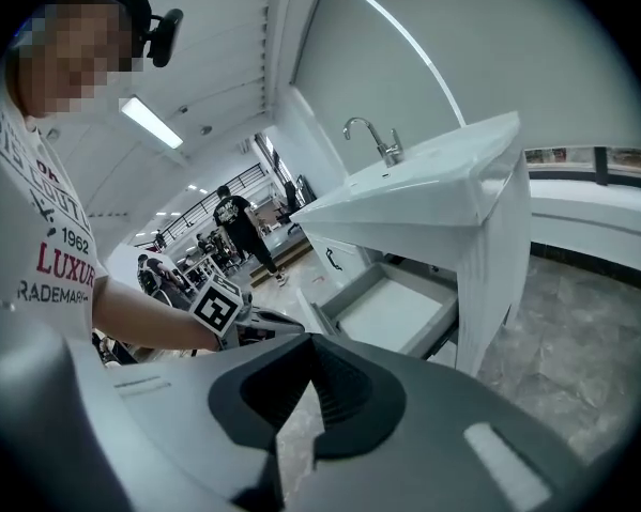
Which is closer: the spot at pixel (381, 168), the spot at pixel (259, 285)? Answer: the spot at pixel (381, 168)
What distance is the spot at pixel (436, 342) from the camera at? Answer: approximately 0.24m
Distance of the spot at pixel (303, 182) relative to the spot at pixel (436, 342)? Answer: approximately 3.94m
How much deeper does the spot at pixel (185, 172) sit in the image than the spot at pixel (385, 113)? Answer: approximately 1.32m
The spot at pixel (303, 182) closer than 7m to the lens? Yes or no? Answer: yes
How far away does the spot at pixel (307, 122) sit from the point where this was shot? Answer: approximately 2.09m
